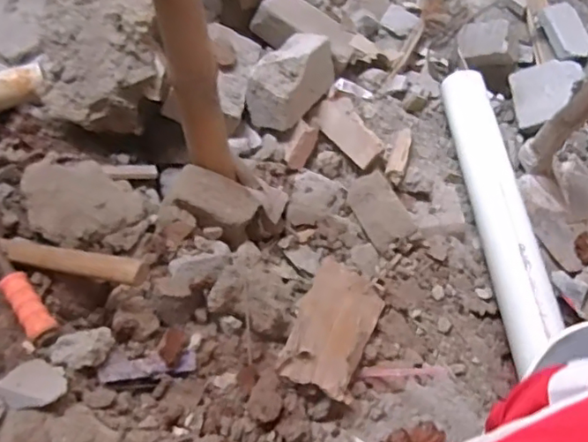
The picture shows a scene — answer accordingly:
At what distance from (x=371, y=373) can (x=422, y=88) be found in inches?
24.45

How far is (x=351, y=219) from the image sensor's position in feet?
3.151

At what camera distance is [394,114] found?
3.679 ft

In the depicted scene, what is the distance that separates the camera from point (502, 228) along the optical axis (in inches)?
36.40

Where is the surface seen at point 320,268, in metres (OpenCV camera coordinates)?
(0.042, 0.071, 0.865)

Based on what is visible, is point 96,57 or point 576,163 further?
point 576,163

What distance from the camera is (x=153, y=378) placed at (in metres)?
0.732

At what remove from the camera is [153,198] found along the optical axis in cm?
99.3

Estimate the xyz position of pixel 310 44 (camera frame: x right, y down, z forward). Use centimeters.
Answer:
(3.3, -31.5, 102.2)

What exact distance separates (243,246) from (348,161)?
28.3cm

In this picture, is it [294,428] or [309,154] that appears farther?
[309,154]

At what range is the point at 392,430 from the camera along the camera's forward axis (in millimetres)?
790

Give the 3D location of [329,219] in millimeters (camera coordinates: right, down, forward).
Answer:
(61, -3, 958)

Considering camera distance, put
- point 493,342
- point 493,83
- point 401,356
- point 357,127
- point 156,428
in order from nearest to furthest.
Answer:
point 156,428 < point 401,356 < point 493,342 < point 357,127 < point 493,83

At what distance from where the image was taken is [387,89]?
112.5 cm

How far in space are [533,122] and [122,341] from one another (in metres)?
0.892

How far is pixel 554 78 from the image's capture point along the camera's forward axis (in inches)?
44.17

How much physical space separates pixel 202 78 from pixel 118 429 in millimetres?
437

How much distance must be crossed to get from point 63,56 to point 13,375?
49.0 centimetres

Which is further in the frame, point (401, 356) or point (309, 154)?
point (309, 154)

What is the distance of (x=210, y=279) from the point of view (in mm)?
775

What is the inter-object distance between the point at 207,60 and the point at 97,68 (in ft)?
0.858

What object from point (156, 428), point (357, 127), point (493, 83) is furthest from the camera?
point (493, 83)
